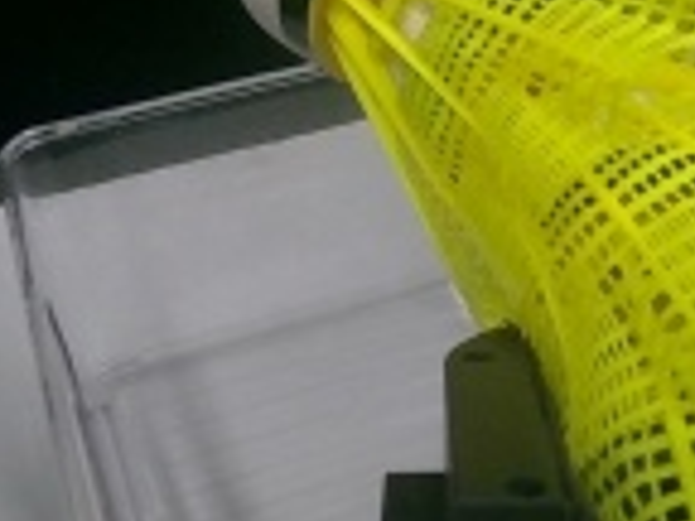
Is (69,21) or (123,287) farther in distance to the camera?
(69,21)

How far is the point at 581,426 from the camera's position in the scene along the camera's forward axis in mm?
83

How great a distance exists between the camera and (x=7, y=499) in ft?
0.85

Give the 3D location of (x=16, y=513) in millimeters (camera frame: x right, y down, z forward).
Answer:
(-79, 61, 257)

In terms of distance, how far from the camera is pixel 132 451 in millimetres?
268

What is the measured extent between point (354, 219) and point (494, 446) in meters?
0.25

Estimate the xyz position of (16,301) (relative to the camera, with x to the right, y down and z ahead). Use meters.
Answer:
(-0.093, 0.012, 0.312)

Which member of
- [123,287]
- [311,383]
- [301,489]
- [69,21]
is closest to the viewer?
[301,489]

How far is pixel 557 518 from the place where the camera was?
75mm

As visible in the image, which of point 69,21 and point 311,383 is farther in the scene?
point 69,21

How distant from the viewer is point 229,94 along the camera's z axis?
245 mm

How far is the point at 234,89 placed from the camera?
9.65 inches

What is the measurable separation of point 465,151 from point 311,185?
9.47 inches

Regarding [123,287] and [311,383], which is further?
[123,287]

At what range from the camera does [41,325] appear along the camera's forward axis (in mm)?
208

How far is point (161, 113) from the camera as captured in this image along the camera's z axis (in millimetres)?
241

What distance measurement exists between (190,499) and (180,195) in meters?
0.12

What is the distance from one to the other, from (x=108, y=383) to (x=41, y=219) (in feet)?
0.20

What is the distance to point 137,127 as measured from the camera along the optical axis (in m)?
0.24

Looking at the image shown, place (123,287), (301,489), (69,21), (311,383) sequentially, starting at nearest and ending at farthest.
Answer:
(301,489) → (311,383) → (123,287) → (69,21)

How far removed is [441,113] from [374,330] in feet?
0.62

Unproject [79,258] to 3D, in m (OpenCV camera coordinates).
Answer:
(-0.079, 0.000, 0.324)
